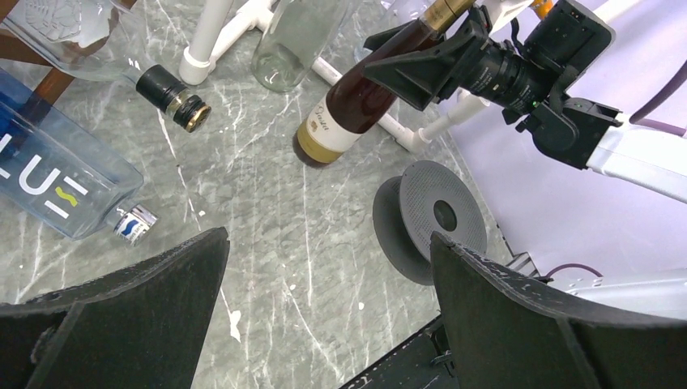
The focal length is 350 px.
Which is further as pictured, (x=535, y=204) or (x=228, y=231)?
(x=535, y=204)

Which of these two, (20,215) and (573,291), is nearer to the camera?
(20,215)

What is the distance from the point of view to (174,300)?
0.102 metres

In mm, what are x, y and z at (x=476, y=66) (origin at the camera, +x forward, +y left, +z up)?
(367, -142, 137)

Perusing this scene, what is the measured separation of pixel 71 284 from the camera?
1.048 feet

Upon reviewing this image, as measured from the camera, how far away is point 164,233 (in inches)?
15.02

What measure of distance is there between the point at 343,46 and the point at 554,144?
0.467 metres

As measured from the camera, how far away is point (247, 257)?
423 millimetres

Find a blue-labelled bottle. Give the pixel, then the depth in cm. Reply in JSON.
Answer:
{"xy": [48, 174], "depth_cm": 26.2}

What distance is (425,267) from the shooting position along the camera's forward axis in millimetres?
579

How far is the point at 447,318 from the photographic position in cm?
12.5

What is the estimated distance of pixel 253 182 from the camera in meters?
0.468

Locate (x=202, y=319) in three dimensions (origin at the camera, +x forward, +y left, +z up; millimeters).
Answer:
(125, 50, -44)

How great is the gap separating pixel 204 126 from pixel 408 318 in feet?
1.311

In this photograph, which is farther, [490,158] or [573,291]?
[490,158]

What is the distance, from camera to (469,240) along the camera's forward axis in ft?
1.883

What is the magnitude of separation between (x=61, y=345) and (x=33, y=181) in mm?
274

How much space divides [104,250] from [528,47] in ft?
1.606
